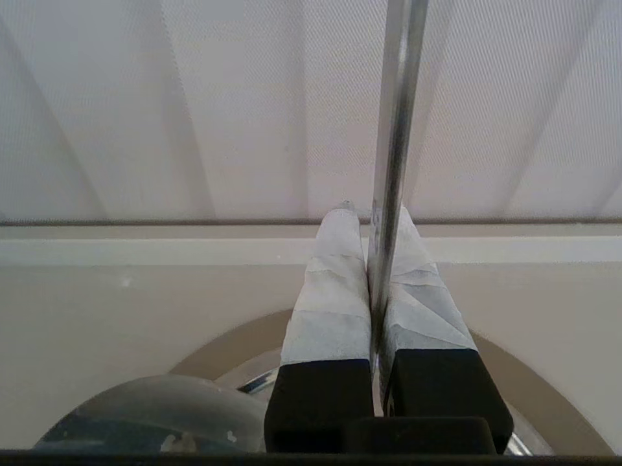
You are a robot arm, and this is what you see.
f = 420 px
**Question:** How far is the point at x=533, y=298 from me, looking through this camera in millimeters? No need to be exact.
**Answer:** approx. 316 millimetres

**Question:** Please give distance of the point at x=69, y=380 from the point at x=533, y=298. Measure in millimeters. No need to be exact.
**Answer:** approx. 337 millimetres

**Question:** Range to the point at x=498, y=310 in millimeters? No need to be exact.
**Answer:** approx. 312 millimetres

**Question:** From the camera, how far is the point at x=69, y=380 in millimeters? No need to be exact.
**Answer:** approx. 283 millimetres

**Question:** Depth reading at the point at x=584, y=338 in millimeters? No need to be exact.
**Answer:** approx. 290 millimetres

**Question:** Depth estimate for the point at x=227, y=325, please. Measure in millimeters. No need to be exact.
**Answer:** approx. 311 millimetres

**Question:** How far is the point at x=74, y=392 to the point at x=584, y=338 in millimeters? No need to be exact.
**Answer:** approx. 350 millimetres

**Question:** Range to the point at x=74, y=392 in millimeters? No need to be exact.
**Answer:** approx. 277 millimetres

